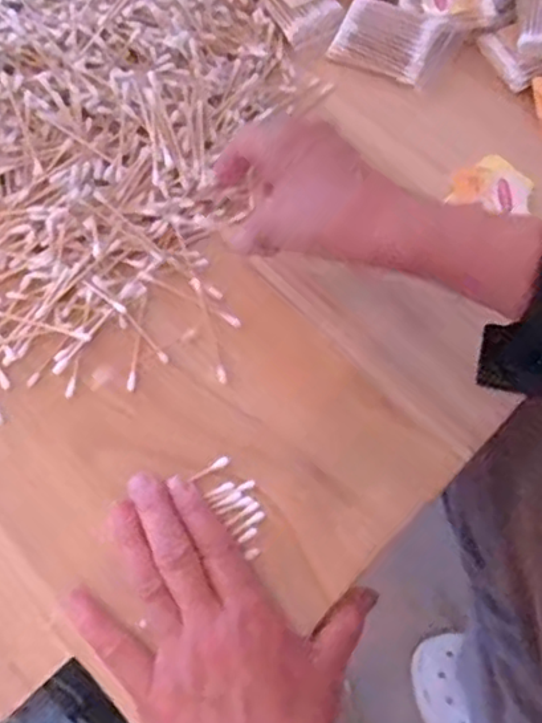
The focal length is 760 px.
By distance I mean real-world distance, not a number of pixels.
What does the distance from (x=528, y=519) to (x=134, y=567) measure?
25.1 cm

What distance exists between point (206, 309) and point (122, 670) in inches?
8.30

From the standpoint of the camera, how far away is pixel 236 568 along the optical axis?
0.418 m

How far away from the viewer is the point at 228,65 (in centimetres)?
54.5

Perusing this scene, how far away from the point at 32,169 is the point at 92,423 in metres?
0.180

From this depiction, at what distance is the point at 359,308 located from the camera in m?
0.495

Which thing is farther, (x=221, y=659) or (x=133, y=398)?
(x=133, y=398)

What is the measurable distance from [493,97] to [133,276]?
303 millimetres

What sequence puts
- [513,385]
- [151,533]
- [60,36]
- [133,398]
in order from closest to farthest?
[513,385]
[151,533]
[133,398]
[60,36]

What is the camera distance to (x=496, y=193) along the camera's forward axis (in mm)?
526

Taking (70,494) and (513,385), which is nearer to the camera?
(513,385)

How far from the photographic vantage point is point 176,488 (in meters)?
0.439

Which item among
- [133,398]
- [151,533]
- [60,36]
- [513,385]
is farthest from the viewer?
[60,36]

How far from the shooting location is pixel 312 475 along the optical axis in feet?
1.489

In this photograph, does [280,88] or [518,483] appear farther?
[280,88]

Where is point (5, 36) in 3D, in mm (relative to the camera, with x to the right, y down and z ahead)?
(-182, -223, 516)

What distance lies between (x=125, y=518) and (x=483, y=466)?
24.3 cm

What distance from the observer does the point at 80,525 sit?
44.3 cm

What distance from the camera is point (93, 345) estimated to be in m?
0.479

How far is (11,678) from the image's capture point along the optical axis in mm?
409

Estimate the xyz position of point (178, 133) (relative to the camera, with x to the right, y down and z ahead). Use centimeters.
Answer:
(-6.3, -15.5, 51.2)

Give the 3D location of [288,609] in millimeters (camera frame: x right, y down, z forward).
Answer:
(9, 131, 419)

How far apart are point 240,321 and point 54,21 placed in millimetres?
252
